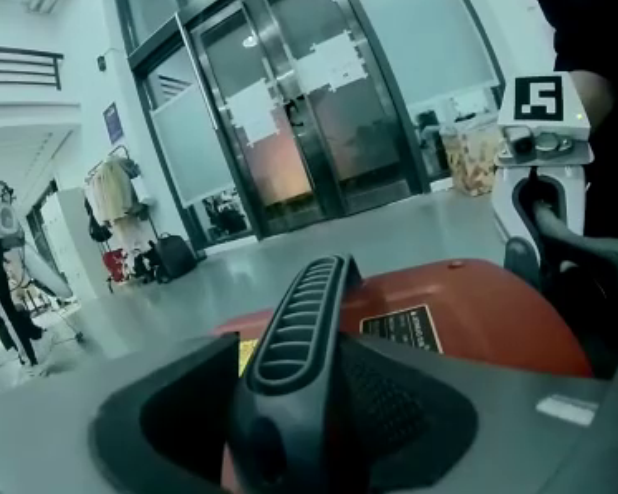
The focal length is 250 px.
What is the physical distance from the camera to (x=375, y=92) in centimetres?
188.3

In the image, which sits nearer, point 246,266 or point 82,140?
point 246,266

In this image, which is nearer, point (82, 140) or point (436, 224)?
point (436, 224)

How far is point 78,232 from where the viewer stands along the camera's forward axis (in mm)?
2724

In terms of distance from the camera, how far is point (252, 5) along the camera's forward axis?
68.76 inches

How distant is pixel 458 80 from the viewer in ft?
5.573

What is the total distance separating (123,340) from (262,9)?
2.989m

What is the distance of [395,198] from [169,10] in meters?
3.455

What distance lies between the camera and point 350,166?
2.197 m

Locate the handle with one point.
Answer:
[295,358]

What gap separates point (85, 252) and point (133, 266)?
1.145 meters

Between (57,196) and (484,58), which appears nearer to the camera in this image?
(484,58)

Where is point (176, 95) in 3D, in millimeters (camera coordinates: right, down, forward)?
(-1530, -1744, 2340)

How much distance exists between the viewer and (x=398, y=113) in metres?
1.901

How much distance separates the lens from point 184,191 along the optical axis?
2789 mm

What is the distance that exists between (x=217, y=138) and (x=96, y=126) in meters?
1.905

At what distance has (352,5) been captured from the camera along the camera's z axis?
1593 millimetres

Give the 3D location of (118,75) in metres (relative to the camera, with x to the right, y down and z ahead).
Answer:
(-2.286, -2.025, 2.083)
